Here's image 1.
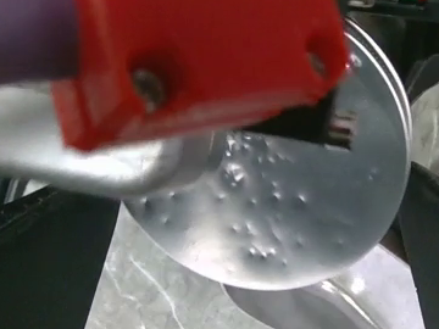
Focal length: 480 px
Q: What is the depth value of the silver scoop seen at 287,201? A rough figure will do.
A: 129 millimeters.
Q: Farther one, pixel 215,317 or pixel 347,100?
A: Pixel 215,317 is the farther one.
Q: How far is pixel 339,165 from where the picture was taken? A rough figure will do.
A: It's 121 millimeters away.
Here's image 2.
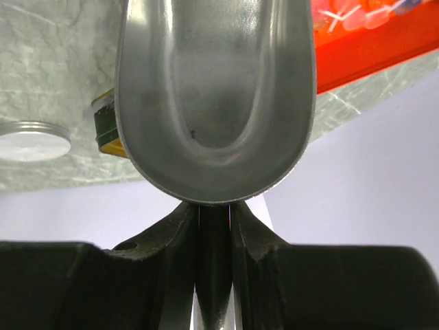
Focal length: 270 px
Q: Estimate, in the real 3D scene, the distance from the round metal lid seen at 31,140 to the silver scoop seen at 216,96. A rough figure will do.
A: About 284 millimeters.
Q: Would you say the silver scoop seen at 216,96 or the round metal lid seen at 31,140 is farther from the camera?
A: That would be the round metal lid.
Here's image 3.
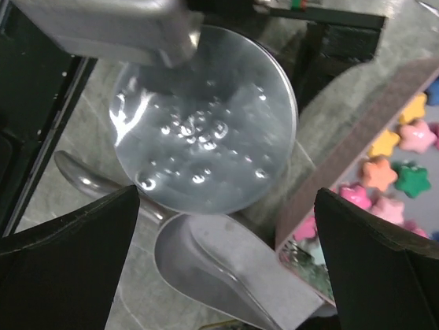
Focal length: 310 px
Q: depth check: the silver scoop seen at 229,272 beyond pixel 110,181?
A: Yes
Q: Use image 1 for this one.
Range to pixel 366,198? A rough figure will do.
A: Its depth is about 122 millimeters.
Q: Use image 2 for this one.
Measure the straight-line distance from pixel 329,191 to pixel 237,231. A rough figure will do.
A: approx 629 millimeters
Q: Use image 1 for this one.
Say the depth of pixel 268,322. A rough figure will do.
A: Maybe 302 millimeters.
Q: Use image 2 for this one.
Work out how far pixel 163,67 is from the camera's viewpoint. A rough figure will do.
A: Estimated at 128 millimeters.
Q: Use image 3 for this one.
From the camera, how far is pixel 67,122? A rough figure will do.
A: Depth: 269 millimeters.
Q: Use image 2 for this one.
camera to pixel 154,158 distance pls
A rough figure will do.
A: That's 120 millimeters.
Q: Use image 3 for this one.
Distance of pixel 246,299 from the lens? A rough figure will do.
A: Around 272 millimeters.
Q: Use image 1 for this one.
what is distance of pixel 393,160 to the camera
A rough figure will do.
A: Close to 116 millimeters.
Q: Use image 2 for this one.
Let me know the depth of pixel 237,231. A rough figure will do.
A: Depth: 90 millimeters.
